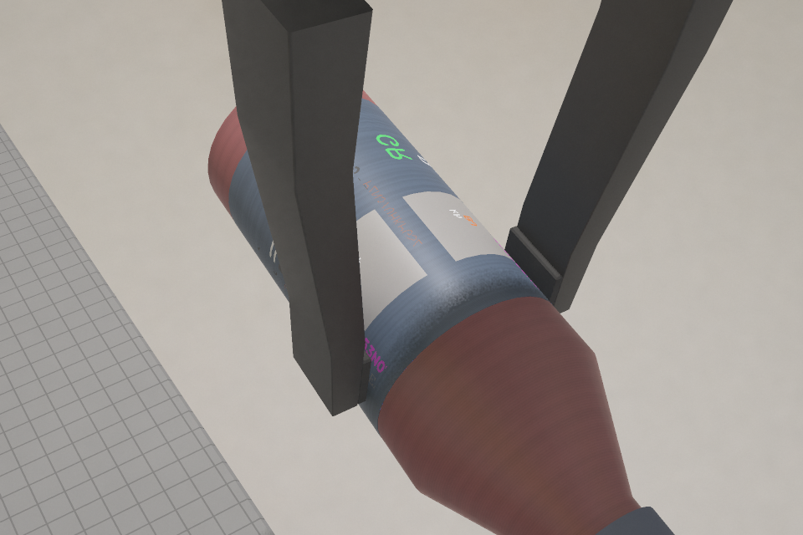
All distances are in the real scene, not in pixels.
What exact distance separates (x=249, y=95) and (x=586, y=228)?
0.109m

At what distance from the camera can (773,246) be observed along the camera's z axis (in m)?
2.057

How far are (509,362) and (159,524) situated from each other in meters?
0.258

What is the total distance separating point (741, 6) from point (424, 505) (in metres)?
1.941

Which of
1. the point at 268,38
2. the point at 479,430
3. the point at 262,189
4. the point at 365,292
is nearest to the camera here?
the point at 268,38

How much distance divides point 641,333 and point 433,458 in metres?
1.687

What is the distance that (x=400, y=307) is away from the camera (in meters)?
0.252

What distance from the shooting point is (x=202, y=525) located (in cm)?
44.0

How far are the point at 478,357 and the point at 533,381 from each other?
1.4cm

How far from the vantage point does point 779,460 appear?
1.644 m

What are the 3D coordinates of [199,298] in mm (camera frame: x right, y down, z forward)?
(-394, 60, 1959)

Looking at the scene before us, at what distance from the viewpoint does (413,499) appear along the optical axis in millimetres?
1594

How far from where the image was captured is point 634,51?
23.2 cm

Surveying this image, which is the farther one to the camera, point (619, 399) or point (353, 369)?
point (619, 399)

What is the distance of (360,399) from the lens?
0.259 m

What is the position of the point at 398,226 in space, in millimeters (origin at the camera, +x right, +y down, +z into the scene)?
(-1, -11, 264)

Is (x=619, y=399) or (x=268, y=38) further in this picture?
(x=619, y=399)

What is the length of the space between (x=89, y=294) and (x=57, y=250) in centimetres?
4.8

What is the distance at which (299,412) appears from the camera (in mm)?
1734

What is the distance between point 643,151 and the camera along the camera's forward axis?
0.812 ft

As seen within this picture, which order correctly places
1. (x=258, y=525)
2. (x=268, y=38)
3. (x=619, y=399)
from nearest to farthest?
(x=268, y=38), (x=258, y=525), (x=619, y=399)

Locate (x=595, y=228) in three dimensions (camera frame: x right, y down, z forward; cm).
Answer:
(5.1, -1.0, 26.3)
